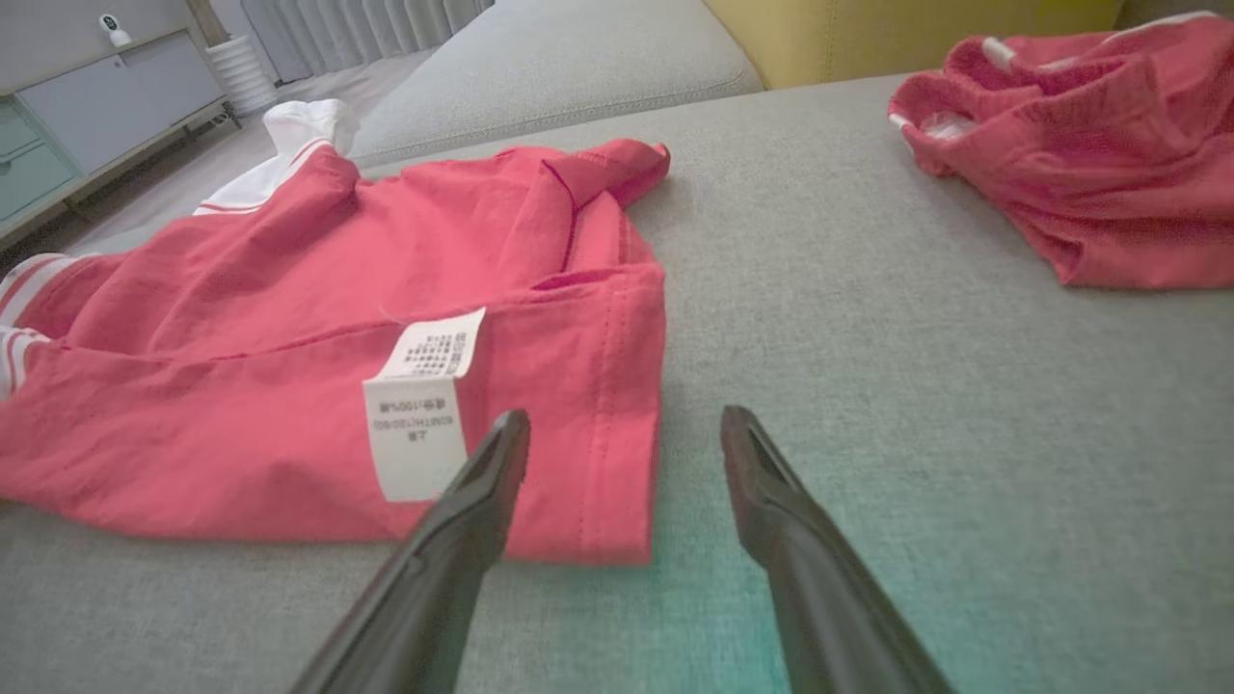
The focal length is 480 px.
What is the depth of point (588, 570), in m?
0.134
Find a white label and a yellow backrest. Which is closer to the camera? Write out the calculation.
White label: at (419, 415), depth ≈ 12.5 cm
Yellow backrest: at (917, 30), depth ≈ 43.1 cm
Depths: 12.5 < 43.1
Closer to the camera: white label
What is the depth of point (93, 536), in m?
0.172
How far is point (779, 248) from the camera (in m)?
0.200
